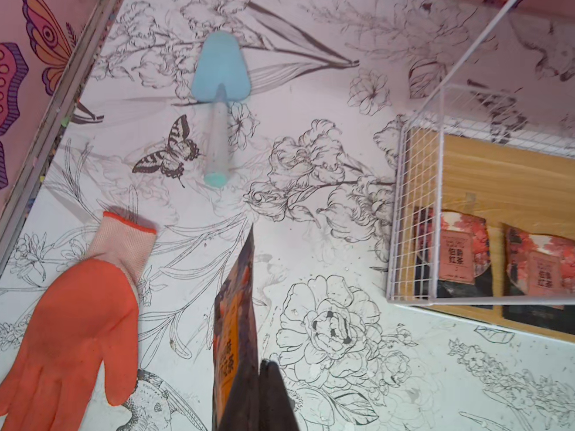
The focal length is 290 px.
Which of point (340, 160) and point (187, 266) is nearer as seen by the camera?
point (187, 266)

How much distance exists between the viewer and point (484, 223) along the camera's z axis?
0.34 metres

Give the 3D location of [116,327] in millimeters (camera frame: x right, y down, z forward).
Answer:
(-174, 106, 282)

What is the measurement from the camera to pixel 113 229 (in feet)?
0.99

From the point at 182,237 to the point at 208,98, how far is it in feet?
0.54

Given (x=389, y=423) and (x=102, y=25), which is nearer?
(x=389, y=423)

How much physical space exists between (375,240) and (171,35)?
0.36 metres

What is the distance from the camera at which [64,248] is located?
30.5cm

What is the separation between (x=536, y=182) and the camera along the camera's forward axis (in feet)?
1.17

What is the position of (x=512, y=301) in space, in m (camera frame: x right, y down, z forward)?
(0.160, 0.058, 0.229)

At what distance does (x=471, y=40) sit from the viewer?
41.5 cm

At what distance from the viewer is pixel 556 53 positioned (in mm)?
420

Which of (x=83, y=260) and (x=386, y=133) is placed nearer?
(x=83, y=260)

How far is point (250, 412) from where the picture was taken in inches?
2.82

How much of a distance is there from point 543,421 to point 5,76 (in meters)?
0.68

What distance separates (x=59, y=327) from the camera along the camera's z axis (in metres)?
0.28

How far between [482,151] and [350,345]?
0.26 m

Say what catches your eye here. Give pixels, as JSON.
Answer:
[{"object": "flat black orange-labelled sachet", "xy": [235, 317]}]
